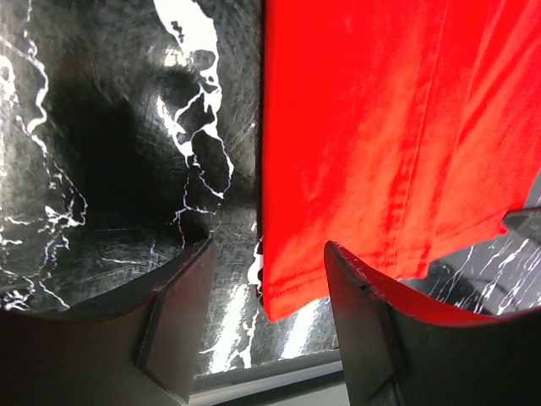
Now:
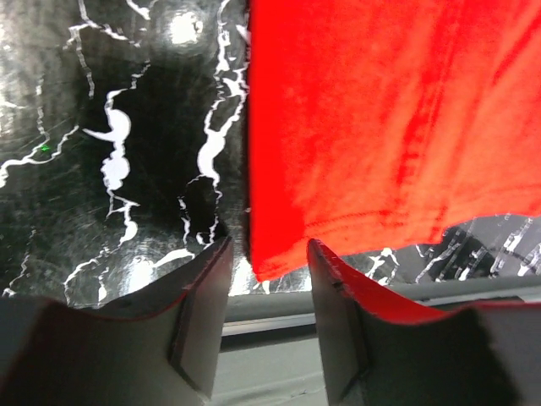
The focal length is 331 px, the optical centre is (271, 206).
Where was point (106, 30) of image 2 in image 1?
[197, 209]
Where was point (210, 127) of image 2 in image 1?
[257, 253]
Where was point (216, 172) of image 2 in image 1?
[260, 280]
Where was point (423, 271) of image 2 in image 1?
hidden
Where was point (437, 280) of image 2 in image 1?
hidden
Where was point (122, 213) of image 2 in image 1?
hidden
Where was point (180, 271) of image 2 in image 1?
on the gripper
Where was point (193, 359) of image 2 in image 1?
on the gripper
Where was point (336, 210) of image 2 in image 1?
hidden
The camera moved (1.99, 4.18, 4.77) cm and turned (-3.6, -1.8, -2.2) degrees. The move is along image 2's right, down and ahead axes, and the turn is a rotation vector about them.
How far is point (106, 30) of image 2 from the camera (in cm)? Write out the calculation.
In image 1: (197, 209)
Lens distortion: small
Without the rotation = (197, 209) rotated by (3.6, 1.8, 2.2) degrees = (208, 186)
Parallax in y = 186 − 30 = 156 px
Pixels from centre = 186 − 206 = -20 px
Depth = (focal length × move down − pixels from centre × move ahead) / parallax = (331 × 4.18 − (-20) × 4.77) / 156 = (1383.58 − (-95.4)) / 156 = 1478.98 / 156 = 9.5 cm
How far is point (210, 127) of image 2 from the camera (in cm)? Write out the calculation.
In image 1: (257, 253)
Lens distortion: small
Without the rotation = (257, 253) rotated by (3.6, 1.8, 2.2) degrees = (266, 232)
Parallax in y = 232 − 127 = 105 px
Pixels from centre = 232 − 206 = 26 px
Depth = (focal length × move down − pixels from centre × move ahead) / parallax = (331 × 4.18 − 26 × 4.77) / 105 = (1383.58 − 124.02) / 105 = 1259.56 / 105 = 12.0 cm
